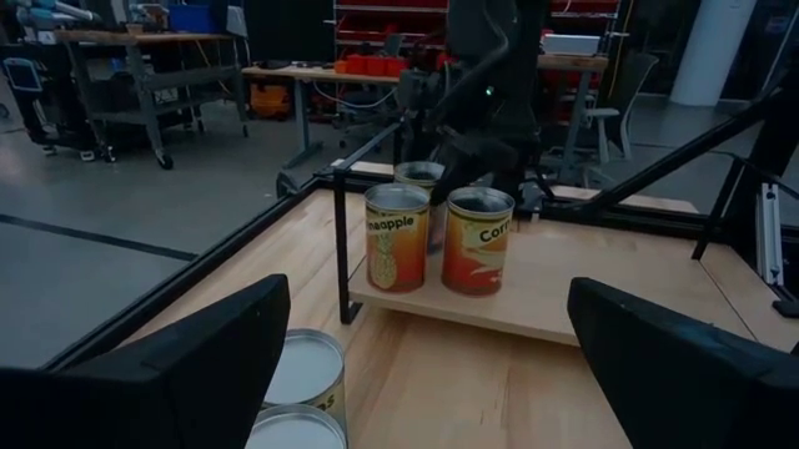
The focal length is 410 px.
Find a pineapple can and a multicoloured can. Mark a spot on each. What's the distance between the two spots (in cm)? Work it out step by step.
Pineapple can: pixel (397, 201), depth ≈ 40.6 cm
Multicoloured can: pixel (481, 206), depth ≈ 41.8 cm
Gap in the image plane ≈ 8.6 cm
Depth gap = 41.8 - 40.6 = 1.2 cm
Distance = √(gap in the image plane² + depth gap²) = √(8.6² + 1.2²) = 8.7 cm
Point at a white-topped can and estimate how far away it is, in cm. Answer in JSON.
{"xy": [306, 384], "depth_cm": 25.9}
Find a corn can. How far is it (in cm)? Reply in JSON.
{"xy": [420, 173], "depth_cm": 47.5}
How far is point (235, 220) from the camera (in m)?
2.507
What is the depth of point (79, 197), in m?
2.773
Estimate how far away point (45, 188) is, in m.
2.895
